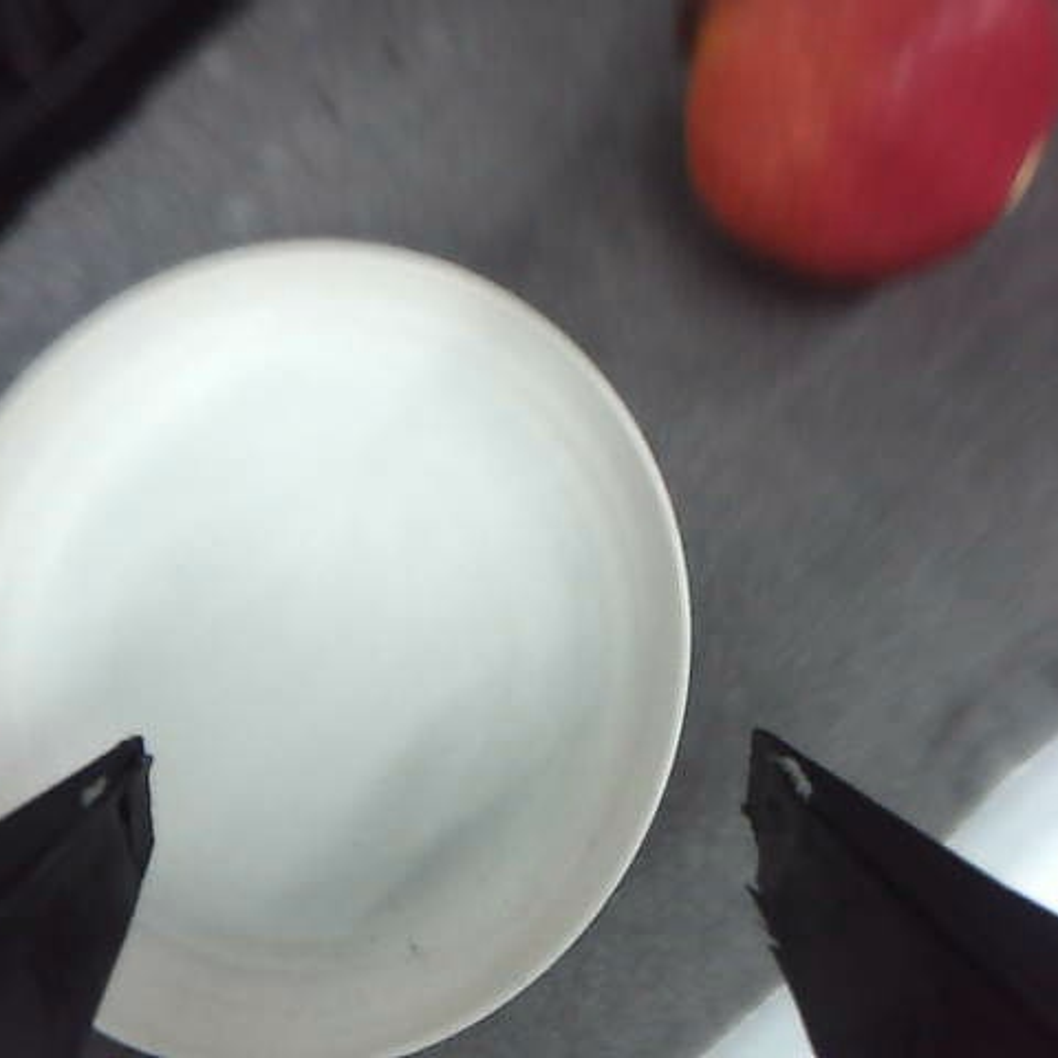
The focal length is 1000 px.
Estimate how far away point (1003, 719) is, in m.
0.240
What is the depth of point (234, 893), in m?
0.260
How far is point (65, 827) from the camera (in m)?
0.100
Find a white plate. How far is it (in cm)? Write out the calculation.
Position in the image: (314, 519)
Edges: (44, 357), (568, 944)
Span in pixels = sqrt((568 - 44)^2 + (944 - 357)^2) = 787 px
Real span: about 20.5 cm
Depth = focal length * real span / span in pixels = 1000 * 20.5 / 787 = 26.0 cm
